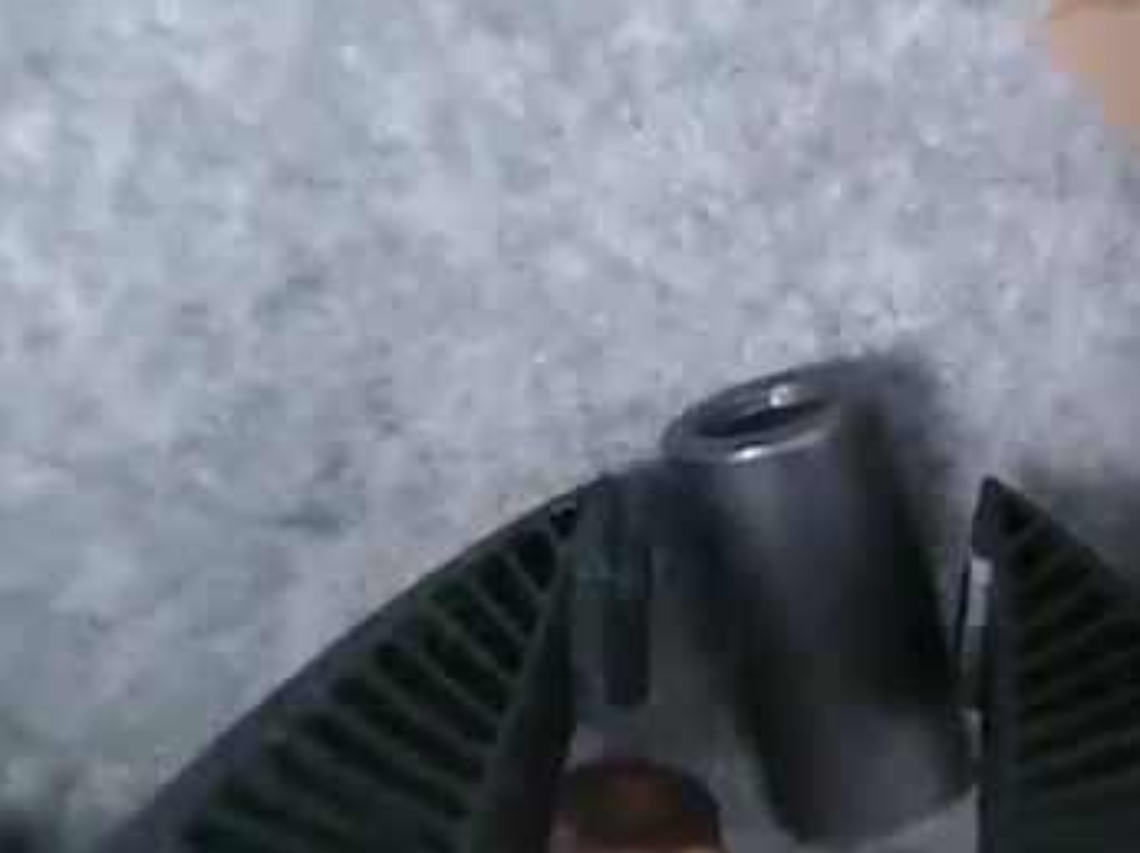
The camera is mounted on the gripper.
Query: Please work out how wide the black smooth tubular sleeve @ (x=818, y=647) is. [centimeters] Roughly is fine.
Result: 2 cm.
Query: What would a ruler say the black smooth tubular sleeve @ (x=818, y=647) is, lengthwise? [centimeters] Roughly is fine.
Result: 4 cm.
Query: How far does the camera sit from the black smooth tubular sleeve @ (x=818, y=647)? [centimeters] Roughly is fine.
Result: 11 cm.
